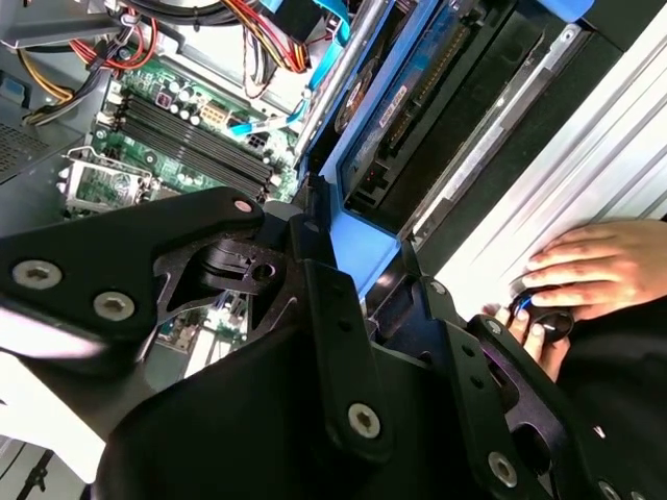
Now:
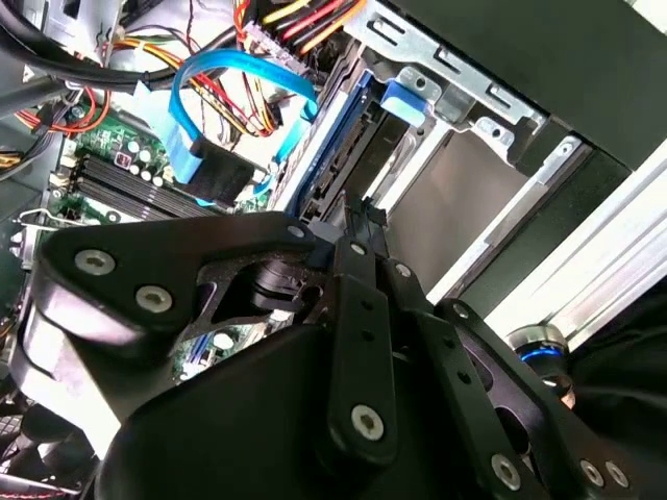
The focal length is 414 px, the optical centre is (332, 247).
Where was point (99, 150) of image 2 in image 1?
[141, 92]
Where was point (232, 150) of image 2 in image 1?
[263, 91]
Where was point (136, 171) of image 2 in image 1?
[175, 110]
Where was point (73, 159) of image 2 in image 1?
[119, 97]
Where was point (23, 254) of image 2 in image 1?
[68, 191]
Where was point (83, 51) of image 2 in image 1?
out of view
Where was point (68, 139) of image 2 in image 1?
[114, 80]
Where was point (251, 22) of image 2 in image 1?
out of view
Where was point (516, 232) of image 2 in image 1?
[526, 113]
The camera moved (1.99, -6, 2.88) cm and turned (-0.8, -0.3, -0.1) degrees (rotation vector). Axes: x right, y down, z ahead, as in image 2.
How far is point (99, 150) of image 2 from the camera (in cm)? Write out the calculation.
Same point in image 1: (141, 92)
Lens distortion: small
Corrected for the turn = (141, 92) rotated by (0.8, 0.3, 0.1) degrees = (143, 85)
Shift in y = 85 - 150 = -65 px
Pixels from centre = 85 - 247 = -162 px
Depth = (focal length * move down - pixels from centre * move ahead) / shift = (414 * (-6) - (-162) * 2.88) / (-65) = (-2484 - (-466.56)) / (-65) = -2017.44 / (-65) = 31.0 cm
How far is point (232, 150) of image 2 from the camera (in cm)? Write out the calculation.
Same point in image 1: (263, 91)
Lens distortion: small
Corrected for the turn = (263, 91) rotated by (0.8, 0.3, 0.1) degrees = (265, 84)
Shift in y = 84 - 150 = -66 px
Pixels from centre = 84 - 247 = -163 px
Depth = (focal length * move down - pixels from centre * move ahead) / shift = (414 * (-6) - (-163) * 2.88) / (-66) = (-2484 - (-469.44)) / (-66) = -2014.56 / (-66) = 30.5 cm
